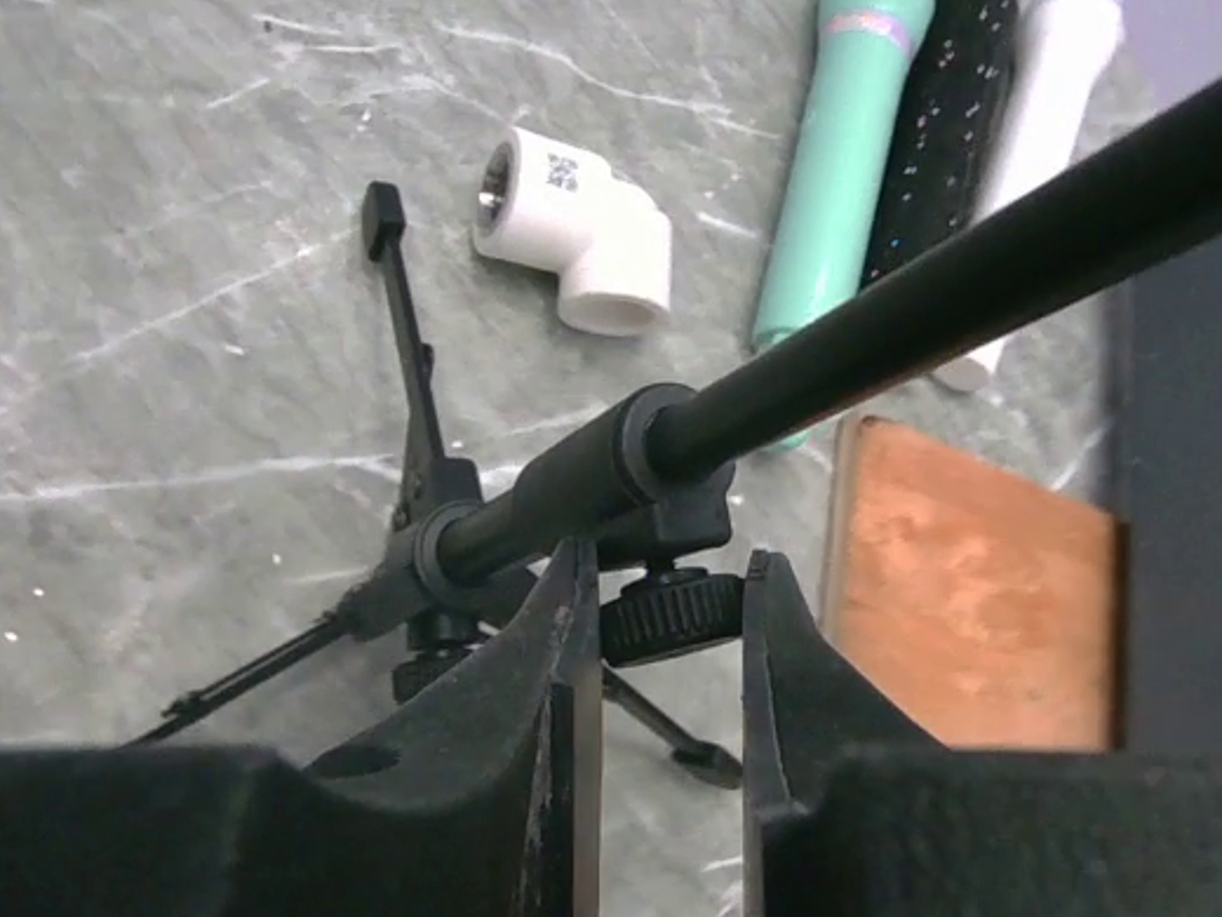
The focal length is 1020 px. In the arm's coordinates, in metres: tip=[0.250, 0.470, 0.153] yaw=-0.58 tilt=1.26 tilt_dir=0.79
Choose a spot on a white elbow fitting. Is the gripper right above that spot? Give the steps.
White elbow fitting: pixel (567, 222)
Where the gripper would land: (681, 570)
Offset right in the image ≈ 0.022 m, ignoring height (the point only appears left of the landing spot because of the viewpoint)
Offset up in the image ≈ 0.123 m
Image right, in the arm's axes = (cos(yaw), sin(yaw)) = (cos(-0.58), sin(-0.58)) = (0.836, -0.548)
Image up, in the arm's axes = (-sin(yaw), cos(yaw)) = (0.548, 0.836)
Move = offset right × image right + offset up × image up = 0.022 × (0.836, -0.548) + 0.123 × (0.548, 0.836) = (0.086, 0.091) m
New position = tip + move = (0.250, 0.470) + (0.086, 0.091) = (0.336, 0.561) m
Distance to move = √(0.086² + 0.091²) = 0.125 m
Lined up (within 0.02 m)? 0.125 ≥ 0.02, so no
